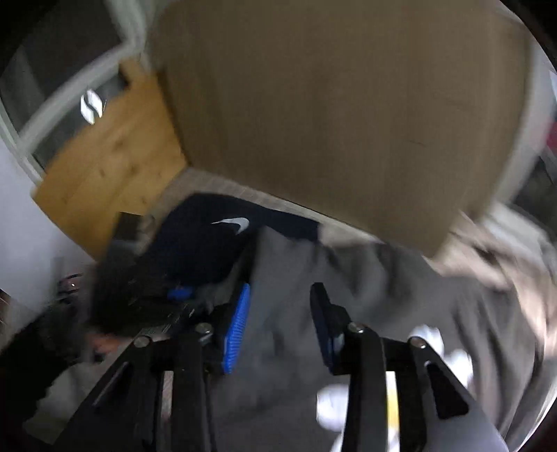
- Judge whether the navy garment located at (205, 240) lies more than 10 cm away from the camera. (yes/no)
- yes
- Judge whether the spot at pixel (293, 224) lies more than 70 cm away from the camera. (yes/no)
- no
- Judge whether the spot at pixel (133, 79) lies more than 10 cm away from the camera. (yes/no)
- yes
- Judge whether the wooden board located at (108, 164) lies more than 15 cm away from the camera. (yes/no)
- yes
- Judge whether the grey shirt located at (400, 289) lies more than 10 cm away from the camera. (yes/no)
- yes
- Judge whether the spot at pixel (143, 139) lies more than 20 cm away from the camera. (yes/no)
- yes
